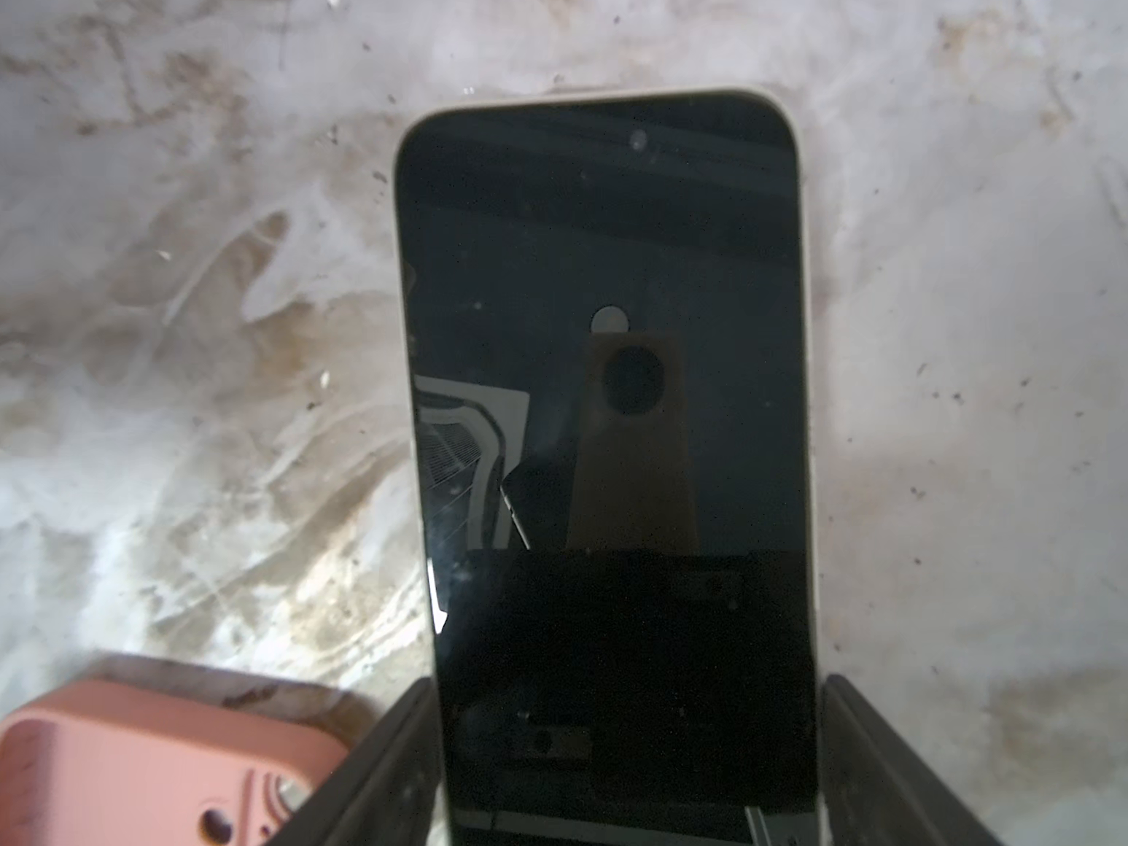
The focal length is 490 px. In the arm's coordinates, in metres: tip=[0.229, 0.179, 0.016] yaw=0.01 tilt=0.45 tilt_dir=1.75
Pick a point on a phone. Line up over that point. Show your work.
Phone: pixel (600, 227)
Spot straight below the gripper: (628, 699)
Gap right in the image: about -0.005 m
Gap up in the image: about 0.085 m
Image right, in the arm's axes = (cos(yaw), sin(yaw)) = (cos(0.01), sin(0.01)) = (1.000, 0.010)
Image up, in the arm's axes = (-sin(yaw), cos(yaw)) = (-0.010, 1.000)
Move = gap right * image right + gap up * image up = -0.005 * (1.000, 0.010) + 0.085 * (-0.010, 1.000) = (-0.006, 0.085) m
New position = tip + move = (0.229, 0.179) + (-0.006, 0.085) = (0.223, 0.264) m
Length of the move = sqrt((-0.006)^2 + 0.085^2) = 0.085 m
Lined up to begin with (within 0.02 m)? 0.085 >= 0.02, so no
